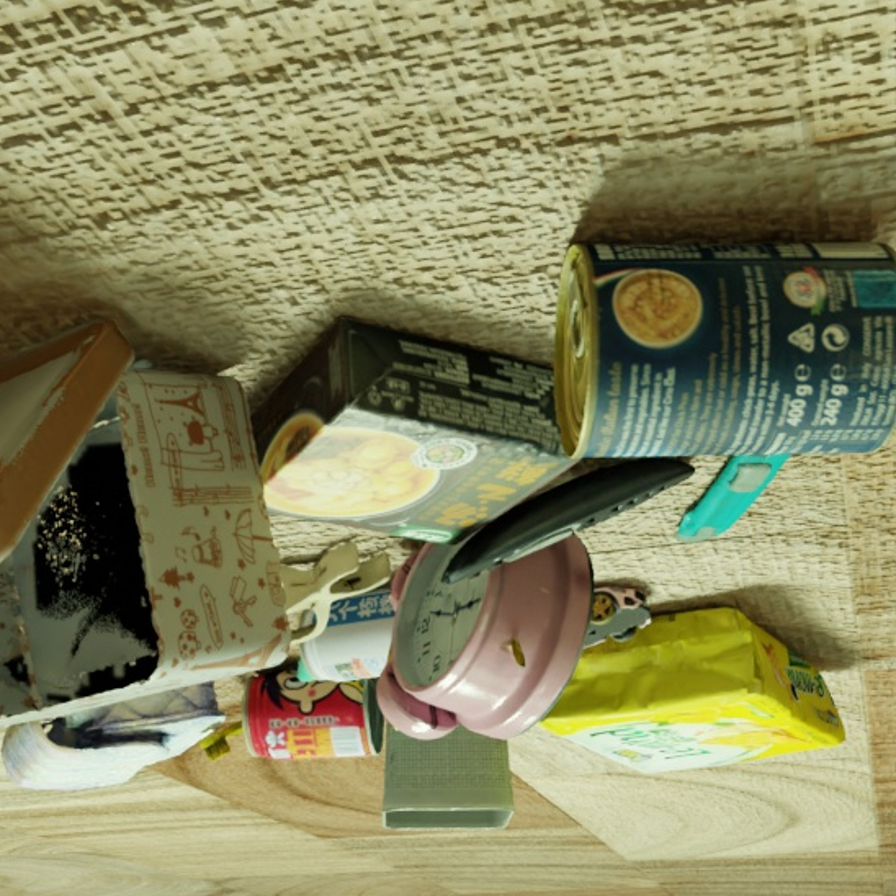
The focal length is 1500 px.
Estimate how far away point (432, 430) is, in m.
0.626
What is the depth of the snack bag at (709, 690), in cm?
103.3
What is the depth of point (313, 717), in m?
1.059
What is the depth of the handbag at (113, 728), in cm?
107.2
